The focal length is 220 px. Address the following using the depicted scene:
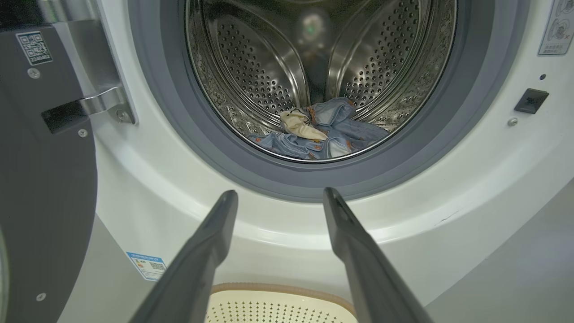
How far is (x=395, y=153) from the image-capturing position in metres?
0.24

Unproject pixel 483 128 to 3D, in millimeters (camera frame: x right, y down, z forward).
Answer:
(184, -26, 197)

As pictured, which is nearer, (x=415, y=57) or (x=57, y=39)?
(x=57, y=39)

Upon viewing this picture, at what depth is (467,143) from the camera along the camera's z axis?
20.8 cm

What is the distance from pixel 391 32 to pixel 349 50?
0.290 ft

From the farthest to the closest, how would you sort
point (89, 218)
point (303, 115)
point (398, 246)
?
point (303, 115), point (398, 246), point (89, 218)

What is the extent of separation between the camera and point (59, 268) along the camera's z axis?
0.17 metres

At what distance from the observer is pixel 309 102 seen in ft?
1.63

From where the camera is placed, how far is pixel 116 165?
22.3cm

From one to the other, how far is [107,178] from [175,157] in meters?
0.08

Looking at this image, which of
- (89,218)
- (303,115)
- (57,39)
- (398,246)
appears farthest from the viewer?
(303,115)

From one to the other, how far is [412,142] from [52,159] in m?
0.32

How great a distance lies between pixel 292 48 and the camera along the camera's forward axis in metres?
0.44

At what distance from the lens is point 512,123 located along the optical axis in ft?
0.62

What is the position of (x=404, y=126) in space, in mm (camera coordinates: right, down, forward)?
(136, -34, 248)

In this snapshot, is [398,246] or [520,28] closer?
[520,28]

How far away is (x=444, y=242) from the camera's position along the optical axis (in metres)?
0.28

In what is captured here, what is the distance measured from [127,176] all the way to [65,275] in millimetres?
101

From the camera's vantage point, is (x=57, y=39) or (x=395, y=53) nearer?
(x=57, y=39)

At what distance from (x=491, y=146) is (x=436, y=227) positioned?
0.11 meters

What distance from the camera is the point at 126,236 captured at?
0.30 meters

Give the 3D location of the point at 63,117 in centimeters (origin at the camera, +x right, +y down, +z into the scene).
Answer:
(-17.4, -3.0, 16.2)

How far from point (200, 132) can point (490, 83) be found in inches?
10.22
